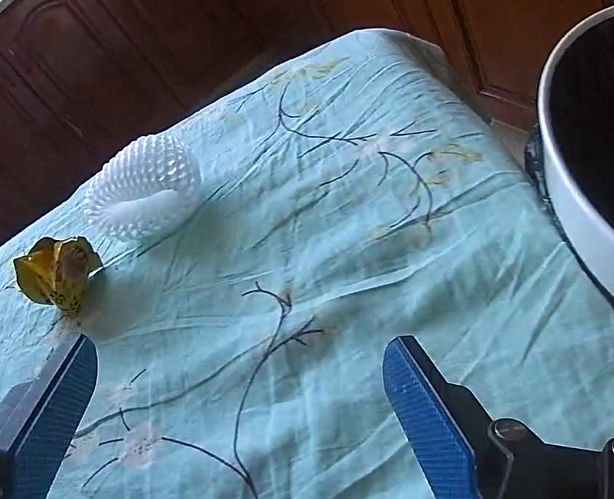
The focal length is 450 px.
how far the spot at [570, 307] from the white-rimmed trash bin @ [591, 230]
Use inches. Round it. I get 1 inch.
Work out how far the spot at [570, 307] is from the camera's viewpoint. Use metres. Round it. Around 0.14 metres.
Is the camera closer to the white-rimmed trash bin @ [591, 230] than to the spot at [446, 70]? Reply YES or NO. YES.
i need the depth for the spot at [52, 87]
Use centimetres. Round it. 116 centimetres from the camera.
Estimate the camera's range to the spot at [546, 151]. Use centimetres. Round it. Estimated at 16 centimetres.
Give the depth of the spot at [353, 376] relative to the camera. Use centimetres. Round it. Roughly 17 centimetres from the viewpoint.
